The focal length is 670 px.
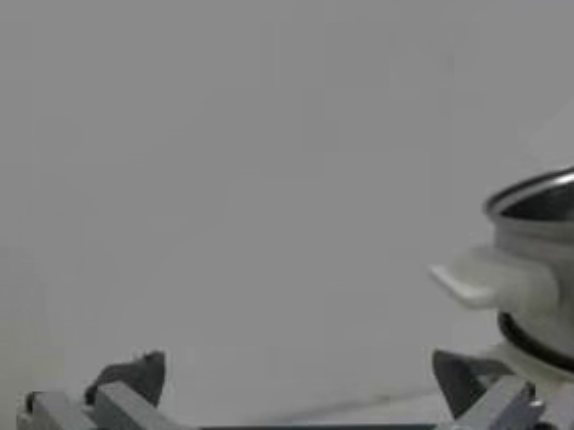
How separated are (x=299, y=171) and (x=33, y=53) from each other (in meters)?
0.284

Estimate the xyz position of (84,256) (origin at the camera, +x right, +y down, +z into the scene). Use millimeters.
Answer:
(-205, 42, 665)

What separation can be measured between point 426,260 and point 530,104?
18.5 cm

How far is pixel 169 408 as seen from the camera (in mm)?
691

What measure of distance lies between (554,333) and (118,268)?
18.02 inches

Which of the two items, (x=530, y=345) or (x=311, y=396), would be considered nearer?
(x=530, y=345)

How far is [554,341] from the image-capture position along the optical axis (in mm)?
325

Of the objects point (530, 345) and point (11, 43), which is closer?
point (530, 345)

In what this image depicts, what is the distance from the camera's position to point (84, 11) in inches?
25.02

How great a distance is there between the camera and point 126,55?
25.29 inches

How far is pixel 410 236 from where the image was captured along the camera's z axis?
677 mm

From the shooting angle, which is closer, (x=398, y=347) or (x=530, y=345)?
(x=530, y=345)

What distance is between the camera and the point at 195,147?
25.84 inches

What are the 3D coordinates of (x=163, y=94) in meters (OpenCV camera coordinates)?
(-0.122, -0.118, 0.649)

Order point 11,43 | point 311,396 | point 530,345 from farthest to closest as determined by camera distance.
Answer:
point 311,396 > point 11,43 > point 530,345

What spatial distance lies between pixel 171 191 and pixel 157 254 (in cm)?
6.5

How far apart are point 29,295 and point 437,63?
469mm

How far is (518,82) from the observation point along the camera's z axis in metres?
0.661

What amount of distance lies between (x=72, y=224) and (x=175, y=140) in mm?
134

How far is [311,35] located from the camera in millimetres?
648

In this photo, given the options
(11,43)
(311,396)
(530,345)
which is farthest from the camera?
(311,396)

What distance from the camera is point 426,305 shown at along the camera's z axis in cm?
68.7

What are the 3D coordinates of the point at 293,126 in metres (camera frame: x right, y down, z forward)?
(0.005, -0.087, 0.658)
